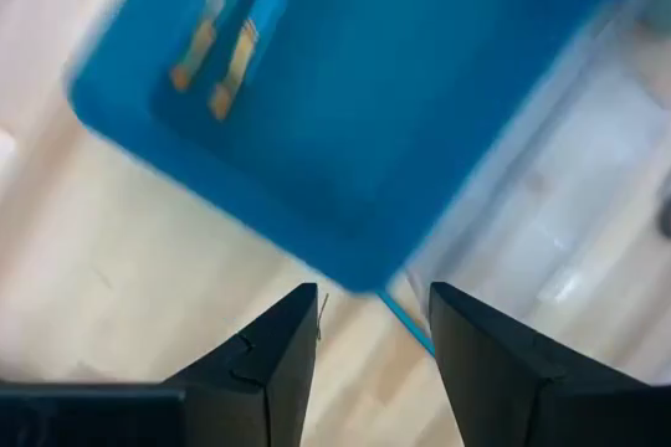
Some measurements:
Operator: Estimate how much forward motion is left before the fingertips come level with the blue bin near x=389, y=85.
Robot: 18.3 centimetres
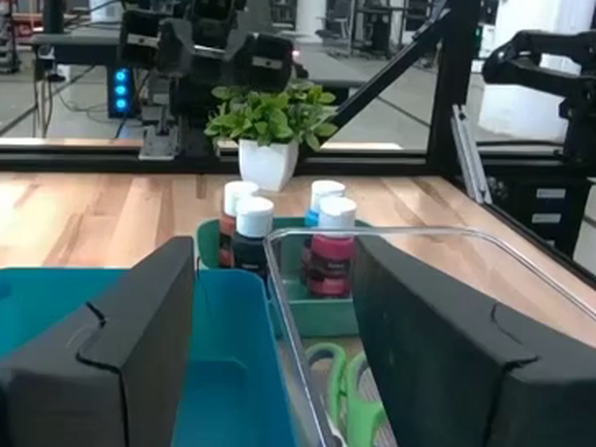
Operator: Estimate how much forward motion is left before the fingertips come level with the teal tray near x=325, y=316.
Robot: 22.8 centimetres
